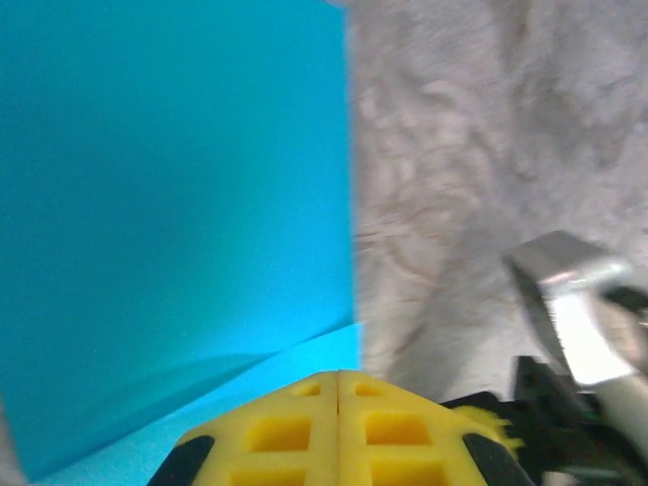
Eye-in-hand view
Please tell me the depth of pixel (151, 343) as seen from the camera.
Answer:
That's 9.6 centimetres.
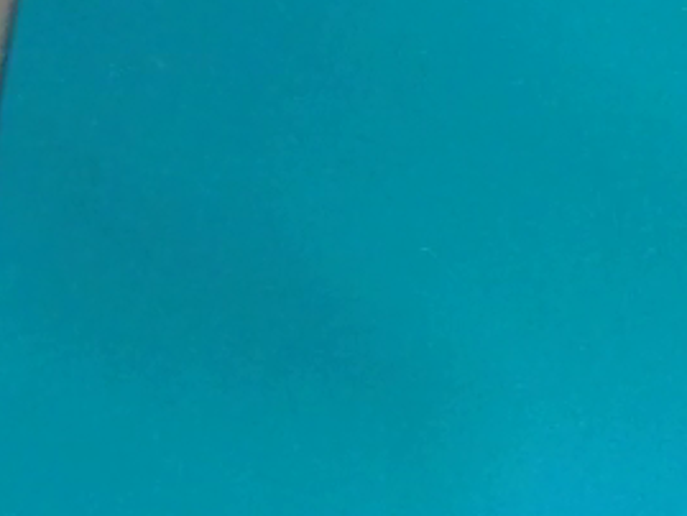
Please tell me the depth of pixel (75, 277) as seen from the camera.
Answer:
That's 6.4 centimetres.
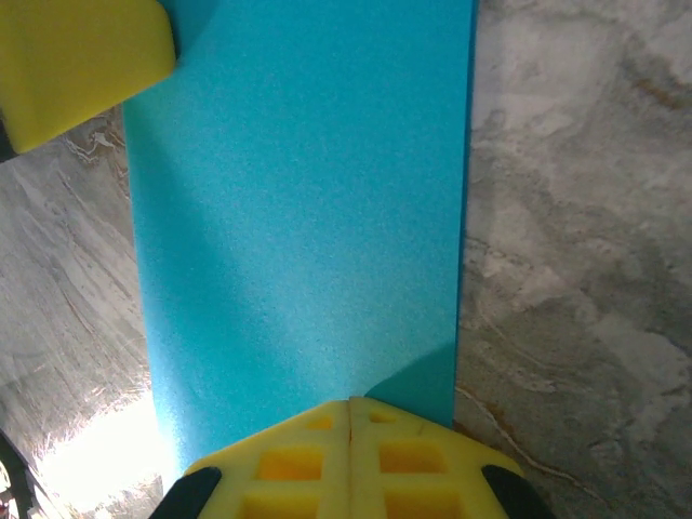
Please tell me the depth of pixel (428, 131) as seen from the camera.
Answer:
That's 6.8 centimetres.
